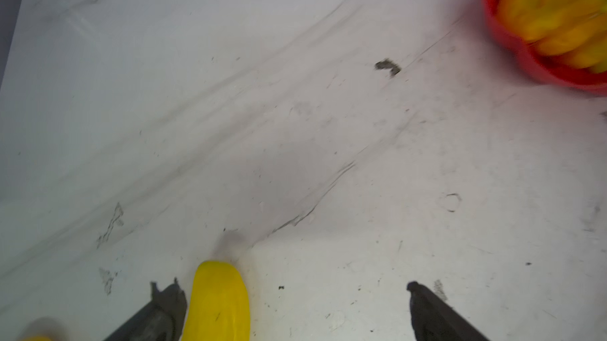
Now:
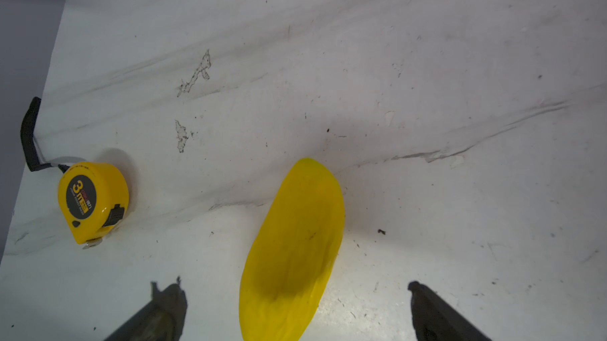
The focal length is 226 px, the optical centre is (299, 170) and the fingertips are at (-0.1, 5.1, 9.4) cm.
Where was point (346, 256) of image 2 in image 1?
[263, 318]
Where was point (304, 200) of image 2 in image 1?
[206, 294]
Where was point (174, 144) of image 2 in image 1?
[101, 288]
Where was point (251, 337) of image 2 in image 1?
out of view
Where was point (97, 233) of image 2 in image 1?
out of view
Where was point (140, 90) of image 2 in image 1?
[60, 254]
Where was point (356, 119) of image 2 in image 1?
[241, 214]
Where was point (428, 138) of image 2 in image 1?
[289, 210]
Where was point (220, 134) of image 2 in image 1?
[141, 265]
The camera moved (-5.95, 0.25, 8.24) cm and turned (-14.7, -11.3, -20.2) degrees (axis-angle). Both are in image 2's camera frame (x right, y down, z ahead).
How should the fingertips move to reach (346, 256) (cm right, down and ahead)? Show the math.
In image 1: (263, 318)
Lens distortion: small
With the camera's turn undone = (263, 318) rotated by (14.7, 11.3, 20.2) degrees = (276, 233)
Shift in x = 276 - 346 = -70 px
Pixels from centre = 276 - 299 = -23 px
Depth = (focal length * move right - pixels from centre * move ahead) / shift = (226 * (-5.95) - (-23) * 8.24) / (-70) = (-1344.7 - (-189.52)) / (-70) = -1155.18 / (-70) = 16.5 cm
Right of the camera: about 3.4 cm
Down from the camera: about 5.9 cm
Offset = (right, down, depth) - fingertips = (3.4, 5.9, 16.5) - (-0.1, 5.1, 9.4) = (3.5, 0.8, 7.1) cm
Between the fingers? no
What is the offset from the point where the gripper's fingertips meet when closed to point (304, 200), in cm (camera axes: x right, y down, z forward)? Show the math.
In image 1: (206, 294)
Lens distortion: small
With the camera's turn undone = (206, 294) rotated by (14.7, 11.3, 20.2) degrees = (237, 196)
Shift in x = 237 - 304 = -67 px
Pixels from centre = 237 - 299 = -62 px
Depth = (focal length * move right - pixels from centre * move ahead) / shift = (226 * (-5.95) - (-62) * 8.24) / (-67) = (-1344.7 - (-510.88)) / (-67) = -833.82 / (-67) = 12.4 cm
Right of the camera = (x - centre x) * depth / focal length = (304 - 299) * 12.4 / 226 = 0.3 cm
Down from the camera = (y - centre y) * depth / focal length = (200 - 170) * 12.4 / 226 = 1.6 cm
Offset = (right, down, depth) - fingertips = (0.3, 1.6, 12.4) - (-0.1, 5.1, 9.4) = (0.4, -3.5, 3.0) cm
Between the fingers? no
